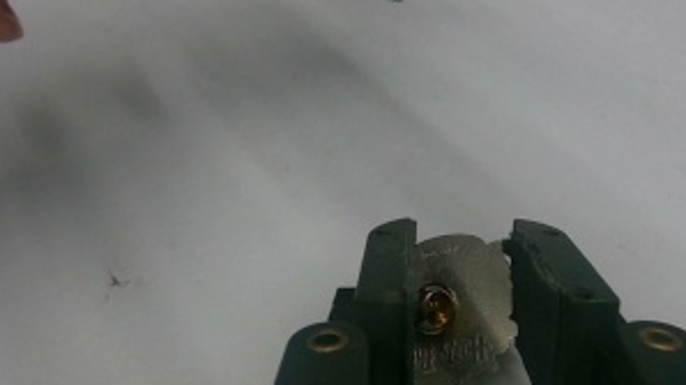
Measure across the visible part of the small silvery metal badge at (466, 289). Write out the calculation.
Physical span ≈ 2.7 cm
Endpoints: (466, 236), (466, 381)
Span in the image = 381 - 236 = 145 px
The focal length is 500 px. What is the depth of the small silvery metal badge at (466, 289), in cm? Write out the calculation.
Distance from the camera = focal length × physical span / span in the image = 500 × 2.7 / 145 = 9.3 cm
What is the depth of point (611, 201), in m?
0.14
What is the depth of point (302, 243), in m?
0.14
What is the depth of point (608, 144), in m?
0.15
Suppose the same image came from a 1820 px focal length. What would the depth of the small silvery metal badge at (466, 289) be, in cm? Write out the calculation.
Distance from the camera = focal length × physical span / span in the image = 1820 × 2.7 / 145 = 33.9 cm
